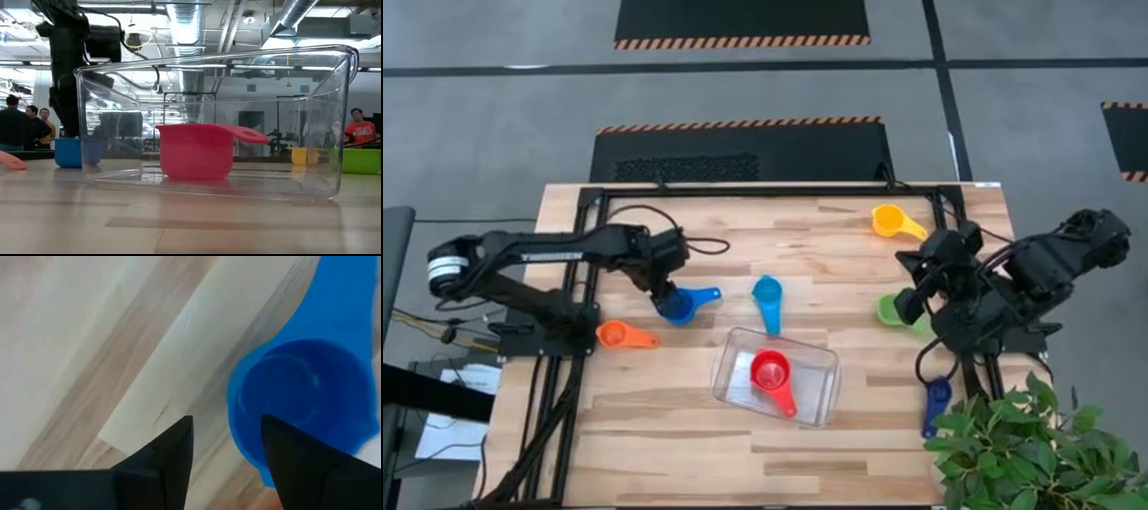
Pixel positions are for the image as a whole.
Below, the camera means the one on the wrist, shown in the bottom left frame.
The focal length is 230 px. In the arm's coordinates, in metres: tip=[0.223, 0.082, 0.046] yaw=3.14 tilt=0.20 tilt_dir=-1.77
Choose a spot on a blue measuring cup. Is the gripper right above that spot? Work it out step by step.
Blue measuring cup: at (309, 397)
Spot straight below the gripper: (216, 399)
Offset right in the image ≈ 0.064 m
Offset up in the image ≈ 0.003 m
Image right, in the arm's axes = (cos(yaw), sin(yaw)) = (cos(3.14), sin(3.14)) = (-1.000, 0.002)
Image up, in the arm's axes = (-sin(yaw), cos(yaw)) = (-0.002, -1.000)
Move = offset right * image right + offset up * image up = 0.064 * (-1.000, 0.002) + 0.003 * (-0.002, -1.000) = (-0.064, -0.003) m
New position = tip + move = (0.223, 0.082) + (-0.064, -0.003) = (0.159, 0.079) m
Length of the move = sqrt((-0.064)^2 + (-0.003)^2) = 0.064 m
Lined up (within 0.02 m)? 0.064 >= 0.02, so no
